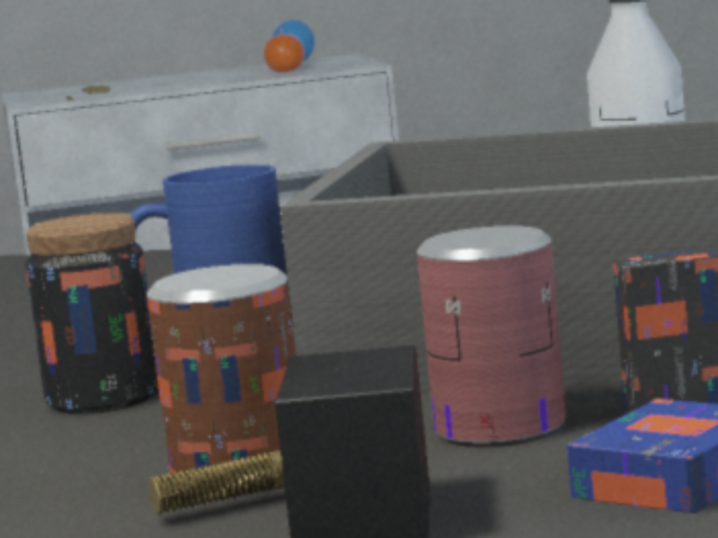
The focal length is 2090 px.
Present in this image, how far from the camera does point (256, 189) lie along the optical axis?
1.437 metres

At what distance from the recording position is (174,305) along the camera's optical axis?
3.545 ft

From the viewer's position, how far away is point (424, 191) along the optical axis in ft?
4.892

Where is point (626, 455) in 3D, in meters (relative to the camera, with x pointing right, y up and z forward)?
(0.130, -0.090, 1.004)

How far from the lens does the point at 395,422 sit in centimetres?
96.7

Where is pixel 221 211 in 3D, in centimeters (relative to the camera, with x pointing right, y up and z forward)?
(-9.3, 3.9, 143.0)

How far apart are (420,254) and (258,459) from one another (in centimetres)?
15.0

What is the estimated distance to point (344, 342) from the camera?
4.158ft

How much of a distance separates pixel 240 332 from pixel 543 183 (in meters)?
0.446

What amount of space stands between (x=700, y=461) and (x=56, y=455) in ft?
1.334

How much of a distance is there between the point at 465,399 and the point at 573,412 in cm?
8.7

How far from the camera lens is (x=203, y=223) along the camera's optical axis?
1433mm

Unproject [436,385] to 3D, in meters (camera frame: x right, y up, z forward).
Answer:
(0.043, -0.064, 1.145)

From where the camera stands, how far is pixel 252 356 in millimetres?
1084

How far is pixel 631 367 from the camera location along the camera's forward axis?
1.143 m

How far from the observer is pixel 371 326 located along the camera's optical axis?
126.2cm
